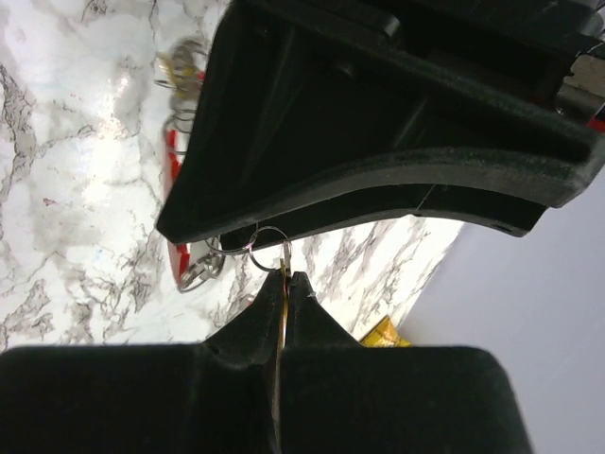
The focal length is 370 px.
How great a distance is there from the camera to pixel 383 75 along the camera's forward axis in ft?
0.295

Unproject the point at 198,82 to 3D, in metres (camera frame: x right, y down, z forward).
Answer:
(-0.091, -0.125, 0.316)

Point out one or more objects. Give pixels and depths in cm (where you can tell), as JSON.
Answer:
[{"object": "marble table", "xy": [66, 189], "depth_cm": 30.8}, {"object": "keyring", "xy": [269, 248]}]

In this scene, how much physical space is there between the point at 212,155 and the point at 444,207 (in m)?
0.082

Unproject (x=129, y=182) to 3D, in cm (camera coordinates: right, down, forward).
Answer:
(-15.7, -4.2, 33.0)

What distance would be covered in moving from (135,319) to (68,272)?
94 millimetres

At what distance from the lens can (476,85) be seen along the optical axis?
76 millimetres

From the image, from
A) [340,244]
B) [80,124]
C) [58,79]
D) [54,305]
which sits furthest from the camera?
[340,244]

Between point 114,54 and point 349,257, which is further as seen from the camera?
point 349,257

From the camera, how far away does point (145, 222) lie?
35.8 cm

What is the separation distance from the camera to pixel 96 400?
31 mm

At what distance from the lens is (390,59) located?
0.083 metres

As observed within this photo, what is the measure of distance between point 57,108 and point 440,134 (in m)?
0.295

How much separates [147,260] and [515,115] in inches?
14.64

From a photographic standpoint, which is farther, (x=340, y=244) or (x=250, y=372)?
(x=340, y=244)

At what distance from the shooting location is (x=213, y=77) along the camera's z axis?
10.9 cm

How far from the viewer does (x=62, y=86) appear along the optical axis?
27.1cm

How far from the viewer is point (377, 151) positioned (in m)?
0.098
